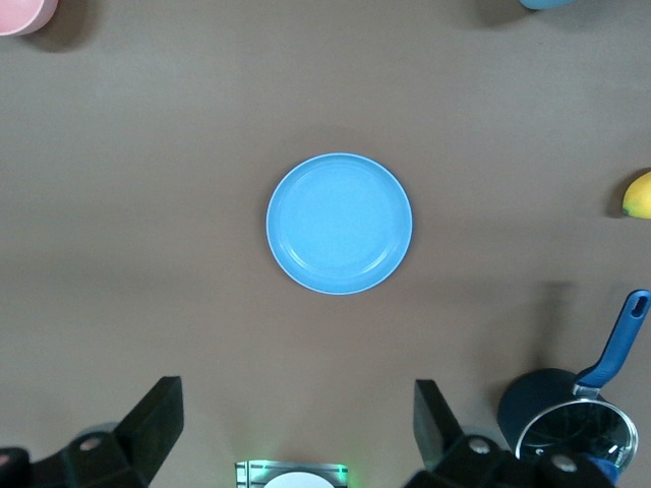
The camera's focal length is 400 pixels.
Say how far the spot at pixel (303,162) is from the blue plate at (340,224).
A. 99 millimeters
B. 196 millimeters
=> A
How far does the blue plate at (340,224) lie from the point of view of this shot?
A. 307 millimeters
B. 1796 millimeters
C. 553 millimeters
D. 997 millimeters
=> C
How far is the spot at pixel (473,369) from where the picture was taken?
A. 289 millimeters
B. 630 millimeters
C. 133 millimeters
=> B
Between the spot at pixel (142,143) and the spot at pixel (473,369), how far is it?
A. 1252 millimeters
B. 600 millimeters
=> B
